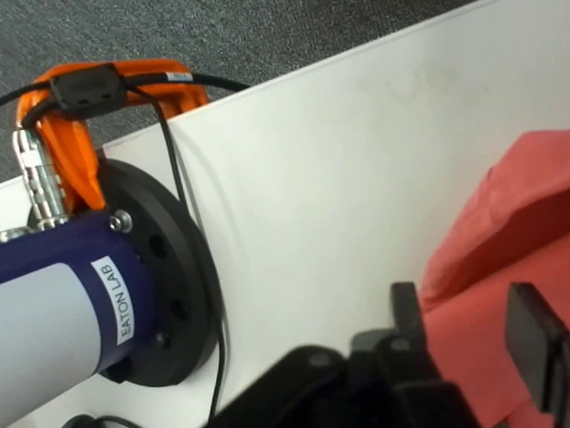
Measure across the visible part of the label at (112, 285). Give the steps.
True size ≈ 5.3 cm
Endpoints: (103, 257), (129, 339)
Size in pixels = √((129 − 103)² + (339 − 257)²) = 86 px
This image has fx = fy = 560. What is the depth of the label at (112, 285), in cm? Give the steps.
Depth = focal length × true size ÷ size in pixels = 560 × 5.3 ÷ 86 = 34.5 cm
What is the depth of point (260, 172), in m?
0.309
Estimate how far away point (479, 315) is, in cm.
26.1
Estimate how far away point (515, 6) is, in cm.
22.7
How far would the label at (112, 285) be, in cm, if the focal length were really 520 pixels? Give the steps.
Depth = focal length × true size ÷ size in pixels = 520 × 5.3 ÷ 86 = 32.0 cm
